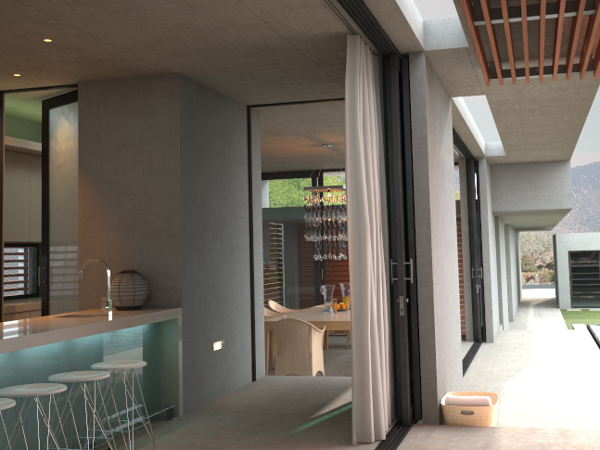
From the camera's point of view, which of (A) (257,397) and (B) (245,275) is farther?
(B) (245,275)

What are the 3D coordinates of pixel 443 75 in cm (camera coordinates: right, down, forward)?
(134, -139, 755)

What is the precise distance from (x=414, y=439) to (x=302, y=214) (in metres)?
10.4

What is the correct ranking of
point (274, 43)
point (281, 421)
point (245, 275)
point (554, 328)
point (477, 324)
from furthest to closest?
point (554, 328) → point (477, 324) → point (245, 275) → point (281, 421) → point (274, 43)

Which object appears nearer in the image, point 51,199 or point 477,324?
point 51,199

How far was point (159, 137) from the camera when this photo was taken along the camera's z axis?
7.20 m

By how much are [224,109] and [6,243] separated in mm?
3074

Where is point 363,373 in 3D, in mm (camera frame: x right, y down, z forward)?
(447, 1046, 5864)

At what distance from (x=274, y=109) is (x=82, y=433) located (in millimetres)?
4493

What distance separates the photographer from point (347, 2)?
5.12m

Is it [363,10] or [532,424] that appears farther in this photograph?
[532,424]

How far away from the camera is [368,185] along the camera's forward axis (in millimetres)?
6119

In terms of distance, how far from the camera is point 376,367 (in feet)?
19.5

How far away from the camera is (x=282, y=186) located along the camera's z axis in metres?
16.4

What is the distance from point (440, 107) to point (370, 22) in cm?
227

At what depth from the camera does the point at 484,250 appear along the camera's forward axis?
14.5m

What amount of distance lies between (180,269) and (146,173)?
90 centimetres

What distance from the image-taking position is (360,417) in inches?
230

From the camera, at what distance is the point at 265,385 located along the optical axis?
8493 mm

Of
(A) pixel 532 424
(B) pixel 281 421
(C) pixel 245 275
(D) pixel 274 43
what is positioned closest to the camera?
(D) pixel 274 43

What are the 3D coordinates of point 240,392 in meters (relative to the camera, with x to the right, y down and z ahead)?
(-0.58, 1.63, 8.09)

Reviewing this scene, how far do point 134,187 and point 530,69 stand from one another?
3.59m

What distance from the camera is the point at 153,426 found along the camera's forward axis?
6642 millimetres
